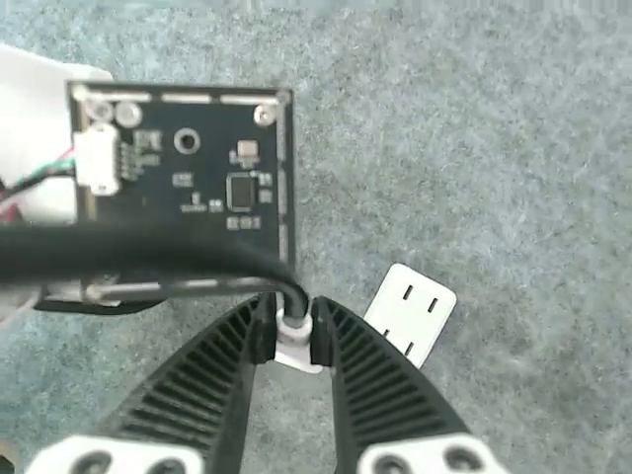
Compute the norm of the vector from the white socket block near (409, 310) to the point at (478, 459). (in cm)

Just about 12.2 centimetres.

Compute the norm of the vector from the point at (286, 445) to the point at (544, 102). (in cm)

Just about 20.9 centimetres.

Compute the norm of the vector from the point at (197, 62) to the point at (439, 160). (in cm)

Just about 13.2 centimetres.

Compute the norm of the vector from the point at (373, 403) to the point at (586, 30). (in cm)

Just about 23.3 centimetres.

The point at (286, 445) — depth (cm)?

It's 20.6 centimetres away.

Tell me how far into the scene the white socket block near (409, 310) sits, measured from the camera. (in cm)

Close to 19.5 centimetres.

